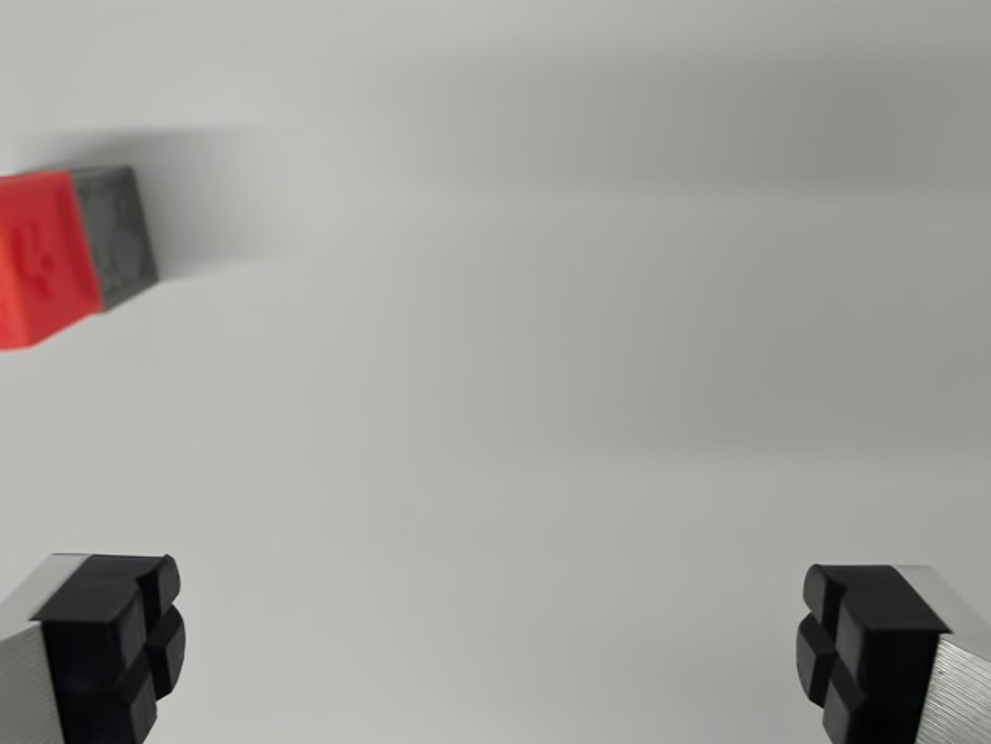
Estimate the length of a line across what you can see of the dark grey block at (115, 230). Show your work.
Actual size ≈ 5.4 cm
Edges: (101, 167), (131, 297)
Size in the image = sqrt((131 - 101)^2 + (297 - 167)^2) = 133 px
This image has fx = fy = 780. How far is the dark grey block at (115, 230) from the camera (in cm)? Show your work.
Depth = focal length * actual size / size in the image = 780 * 5.4 / 133 = 31.7 cm
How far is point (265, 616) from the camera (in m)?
0.42
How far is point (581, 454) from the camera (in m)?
0.39
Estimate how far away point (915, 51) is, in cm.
32.9
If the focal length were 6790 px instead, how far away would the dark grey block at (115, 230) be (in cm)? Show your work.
Depth = focal length * actual size / size in the image = 6790 * 5.4 / 133 = 275.7 cm
